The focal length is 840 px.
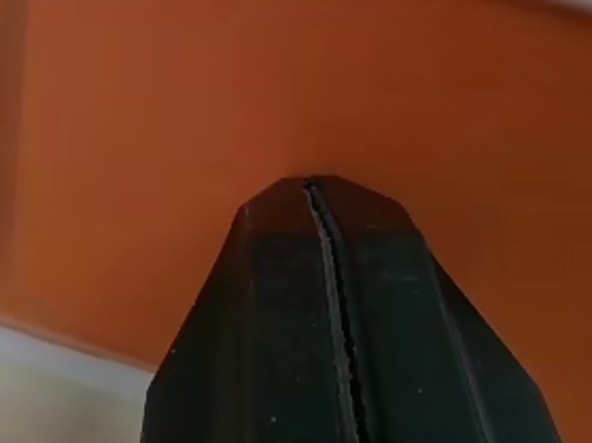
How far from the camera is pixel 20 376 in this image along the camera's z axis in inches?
5.24

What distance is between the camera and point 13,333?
0.13m

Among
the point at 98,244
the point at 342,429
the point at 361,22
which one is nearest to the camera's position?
the point at 342,429

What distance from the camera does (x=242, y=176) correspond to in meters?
0.10

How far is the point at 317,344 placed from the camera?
65 millimetres

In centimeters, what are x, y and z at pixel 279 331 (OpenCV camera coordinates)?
(-0.1, 0.8, 6.5)

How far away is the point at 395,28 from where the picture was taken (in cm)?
8.3

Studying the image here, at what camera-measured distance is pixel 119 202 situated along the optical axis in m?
0.10

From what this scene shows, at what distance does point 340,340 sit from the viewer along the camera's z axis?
0.07 meters

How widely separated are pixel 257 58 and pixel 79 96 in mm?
22

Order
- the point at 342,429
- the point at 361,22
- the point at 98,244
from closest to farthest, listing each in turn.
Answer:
the point at 342,429 → the point at 361,22 → the point at 98,244

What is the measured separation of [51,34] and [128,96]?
0.01 metres

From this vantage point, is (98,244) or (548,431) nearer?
(548,431)

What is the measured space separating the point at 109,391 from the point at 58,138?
1.93 inches

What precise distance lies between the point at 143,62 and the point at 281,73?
15mm

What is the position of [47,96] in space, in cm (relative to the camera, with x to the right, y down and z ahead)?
(-2.9, -1.5, 9.5)

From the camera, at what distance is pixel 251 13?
8.5cm

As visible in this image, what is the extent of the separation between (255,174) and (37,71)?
28 millimetres

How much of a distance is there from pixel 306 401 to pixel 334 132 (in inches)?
1.47

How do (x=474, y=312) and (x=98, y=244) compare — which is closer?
(x=474, y=312)

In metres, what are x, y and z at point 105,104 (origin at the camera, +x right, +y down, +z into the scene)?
(-0.022, -0.013, 0.094)

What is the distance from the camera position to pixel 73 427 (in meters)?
0.13
